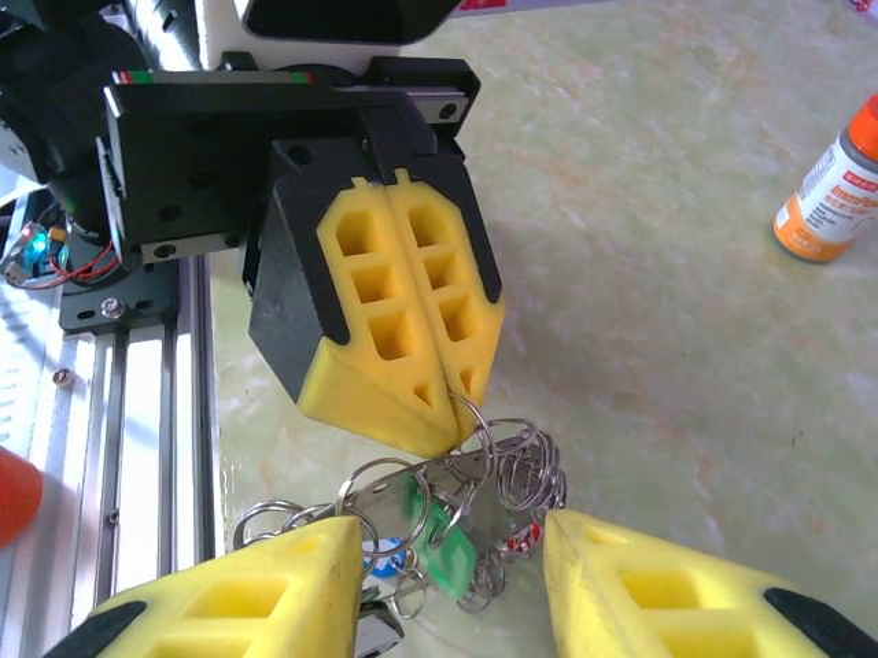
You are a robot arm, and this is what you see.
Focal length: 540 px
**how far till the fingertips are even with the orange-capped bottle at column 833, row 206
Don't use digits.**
two hundred eighty-four millimetres

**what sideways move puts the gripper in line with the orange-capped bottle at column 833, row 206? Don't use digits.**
right by two hundred fifty-eight millimetres

